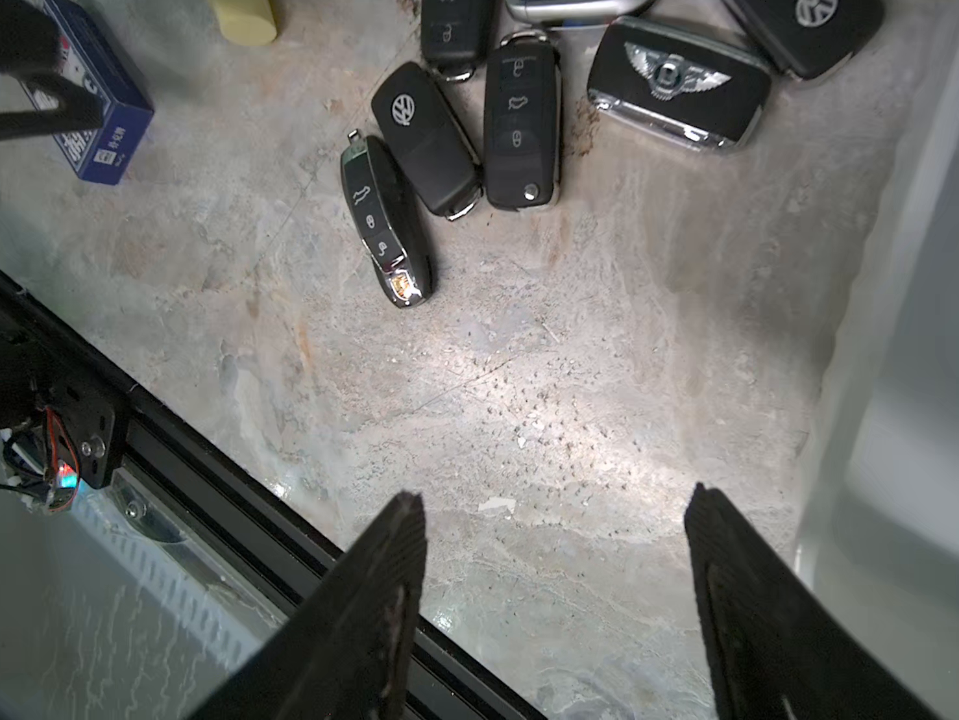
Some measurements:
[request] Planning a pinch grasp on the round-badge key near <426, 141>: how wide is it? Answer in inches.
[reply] 1.5 in
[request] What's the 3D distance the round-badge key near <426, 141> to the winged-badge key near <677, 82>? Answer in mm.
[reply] 115 mm
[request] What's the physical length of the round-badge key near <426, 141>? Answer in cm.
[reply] 7.3 cm
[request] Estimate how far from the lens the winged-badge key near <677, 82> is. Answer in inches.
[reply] 6.9 in
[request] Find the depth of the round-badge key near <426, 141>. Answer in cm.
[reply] 20.9 cm
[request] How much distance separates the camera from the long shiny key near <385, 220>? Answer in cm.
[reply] 21.5 cm
